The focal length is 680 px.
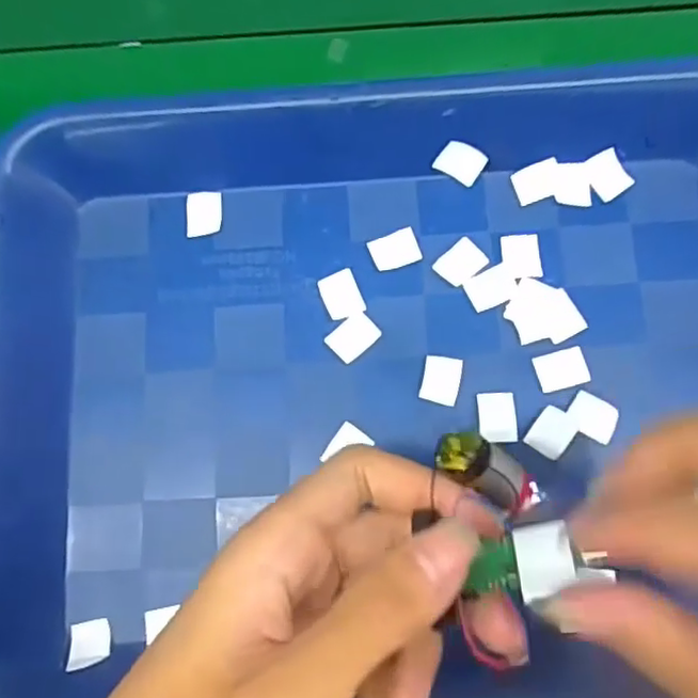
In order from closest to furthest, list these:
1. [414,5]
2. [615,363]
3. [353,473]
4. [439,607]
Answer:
[439,607] < [353,473] < [615,363] < [414,5]

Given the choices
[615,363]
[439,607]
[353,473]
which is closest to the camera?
[439,607]

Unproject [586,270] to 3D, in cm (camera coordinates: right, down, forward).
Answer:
(10.3, -3.4, 29.4)

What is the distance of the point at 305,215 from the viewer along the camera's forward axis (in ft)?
1.001

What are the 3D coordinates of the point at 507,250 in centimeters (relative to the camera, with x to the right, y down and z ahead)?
(7.0, -4.3, 29.7)

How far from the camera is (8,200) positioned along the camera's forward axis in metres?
0.281

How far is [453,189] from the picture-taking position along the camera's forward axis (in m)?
0.304

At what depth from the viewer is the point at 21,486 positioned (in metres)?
0.269

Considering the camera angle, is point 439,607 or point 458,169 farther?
point 458,169

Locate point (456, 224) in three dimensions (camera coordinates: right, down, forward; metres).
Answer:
(0.048, -0.055, 0.301)

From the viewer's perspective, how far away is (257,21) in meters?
0.360

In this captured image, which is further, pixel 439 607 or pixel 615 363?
pixel 615 363

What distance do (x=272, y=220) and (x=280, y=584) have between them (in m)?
0.174

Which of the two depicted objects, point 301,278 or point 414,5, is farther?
point 414,5

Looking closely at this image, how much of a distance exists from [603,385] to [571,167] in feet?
0.325

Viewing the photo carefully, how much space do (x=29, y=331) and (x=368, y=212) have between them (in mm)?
154

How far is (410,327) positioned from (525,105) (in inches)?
4.20

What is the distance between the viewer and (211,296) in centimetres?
30.1

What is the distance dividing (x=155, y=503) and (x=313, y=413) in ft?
0.250

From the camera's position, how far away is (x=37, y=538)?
0.883ft

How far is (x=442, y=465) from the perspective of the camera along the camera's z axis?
20.5cm

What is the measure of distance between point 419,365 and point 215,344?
8.9 centimetres

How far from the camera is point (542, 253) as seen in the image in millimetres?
296
